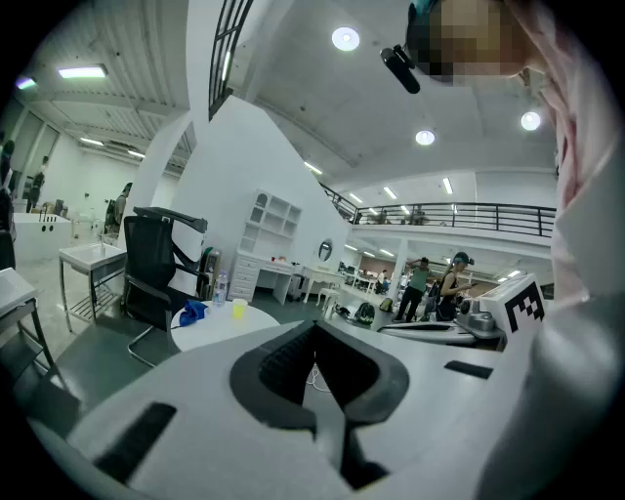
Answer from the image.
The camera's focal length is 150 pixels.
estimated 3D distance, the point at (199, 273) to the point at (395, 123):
20.8 feet
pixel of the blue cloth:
(191, 312)
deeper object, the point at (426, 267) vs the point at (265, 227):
The point at (426, 267)
